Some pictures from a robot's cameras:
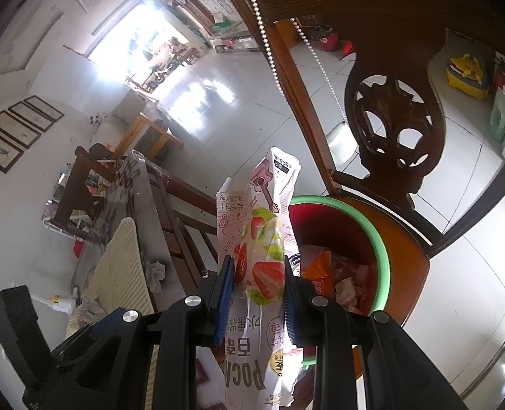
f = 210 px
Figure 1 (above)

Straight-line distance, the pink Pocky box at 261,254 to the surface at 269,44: 12 inches.
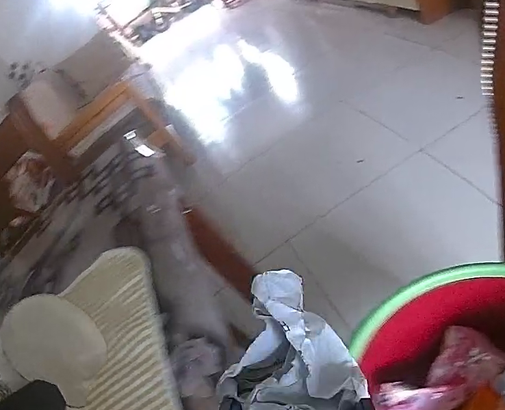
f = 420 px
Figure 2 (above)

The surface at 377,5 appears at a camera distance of 98 inches.
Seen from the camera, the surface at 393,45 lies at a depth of 84 inches.
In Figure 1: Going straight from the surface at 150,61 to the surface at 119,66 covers 31 inches.
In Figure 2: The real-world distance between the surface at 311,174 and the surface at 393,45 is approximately 41 inches.
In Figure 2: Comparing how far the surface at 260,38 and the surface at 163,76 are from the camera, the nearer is the surface at 260,38.
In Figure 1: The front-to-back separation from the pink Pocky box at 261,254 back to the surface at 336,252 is 10 inches.
